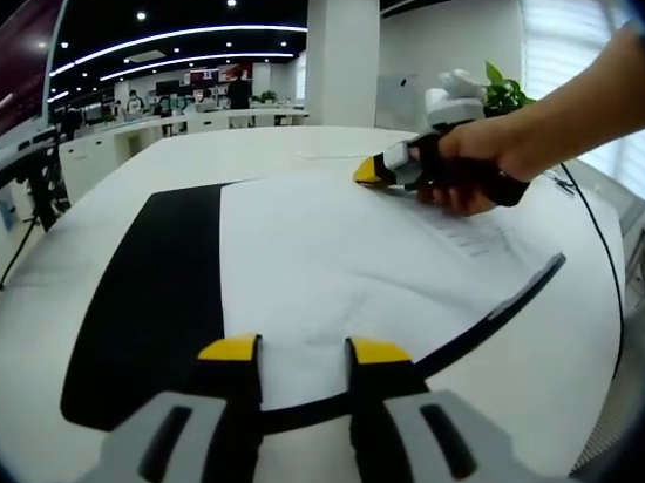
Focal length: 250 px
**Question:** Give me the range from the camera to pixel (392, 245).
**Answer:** 20 cm.

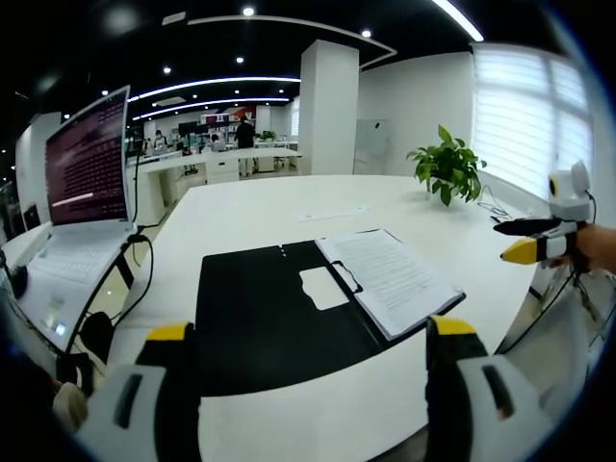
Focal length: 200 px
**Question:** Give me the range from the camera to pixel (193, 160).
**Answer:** 214 cm.

